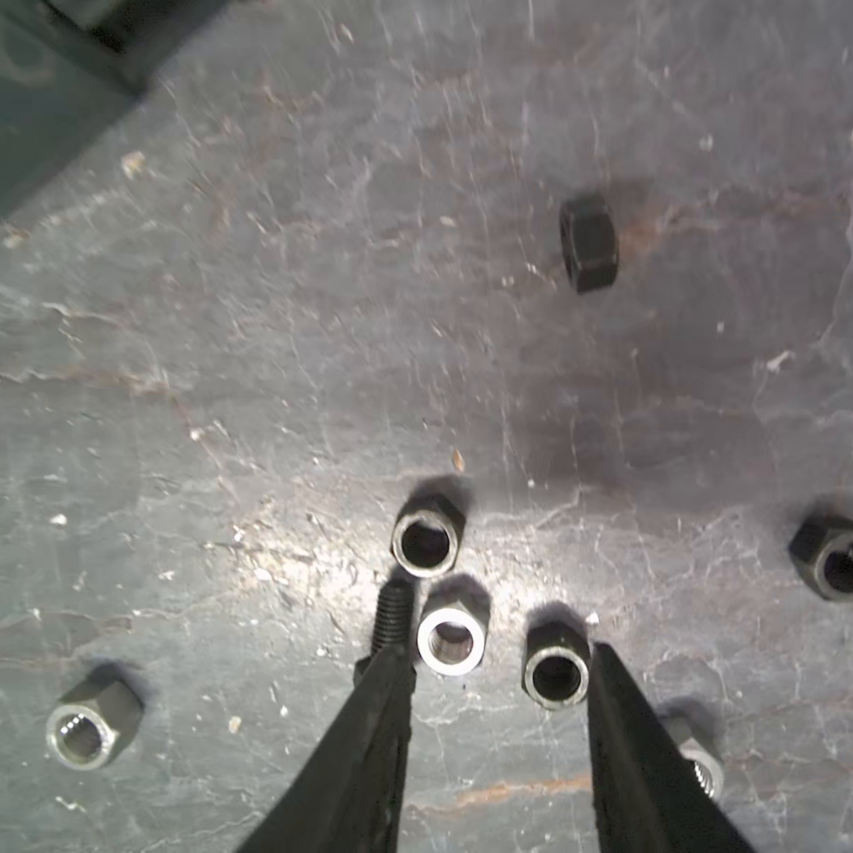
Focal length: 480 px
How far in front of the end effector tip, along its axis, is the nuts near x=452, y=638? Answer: Around 45 mm
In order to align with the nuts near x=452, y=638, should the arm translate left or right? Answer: Left
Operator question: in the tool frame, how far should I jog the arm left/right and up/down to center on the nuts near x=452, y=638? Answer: Left by 13 mm, down by 44 mm
